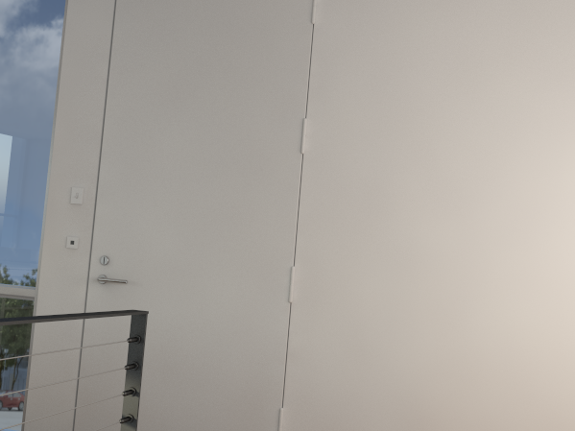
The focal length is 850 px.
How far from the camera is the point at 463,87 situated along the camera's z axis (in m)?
3.28

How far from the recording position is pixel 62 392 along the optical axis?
3577 millimetres

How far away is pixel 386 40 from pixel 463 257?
0.90 meters

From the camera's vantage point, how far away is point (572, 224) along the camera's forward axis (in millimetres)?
3147

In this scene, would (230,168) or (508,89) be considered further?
(230,168)

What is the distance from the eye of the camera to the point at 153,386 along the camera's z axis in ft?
11.4

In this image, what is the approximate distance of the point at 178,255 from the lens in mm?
3498

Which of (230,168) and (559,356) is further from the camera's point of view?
(230,168)

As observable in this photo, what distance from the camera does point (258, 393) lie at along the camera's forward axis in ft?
11.1

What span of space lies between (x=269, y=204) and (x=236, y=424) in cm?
88

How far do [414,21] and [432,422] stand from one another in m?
1.54

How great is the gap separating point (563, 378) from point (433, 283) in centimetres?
57

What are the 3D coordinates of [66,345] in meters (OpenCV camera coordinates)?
(-0.94, 0.55, 3.59)

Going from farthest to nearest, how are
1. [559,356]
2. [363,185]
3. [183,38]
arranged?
[183,38]
[363,185]
[559,356]

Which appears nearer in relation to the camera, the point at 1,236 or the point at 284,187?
the point at 284,187

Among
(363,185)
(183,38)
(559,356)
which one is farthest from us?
(183,38)

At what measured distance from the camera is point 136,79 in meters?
3.61

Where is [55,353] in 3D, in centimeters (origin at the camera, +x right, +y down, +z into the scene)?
(-99, 59, 360)

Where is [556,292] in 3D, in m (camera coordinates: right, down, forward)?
(0.98, 0.28, 3.14)

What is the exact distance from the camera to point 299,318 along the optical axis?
11.0 ft

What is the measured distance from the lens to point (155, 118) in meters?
3.57

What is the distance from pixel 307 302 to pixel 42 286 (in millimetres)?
1167

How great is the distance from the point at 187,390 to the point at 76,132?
1.20 meters
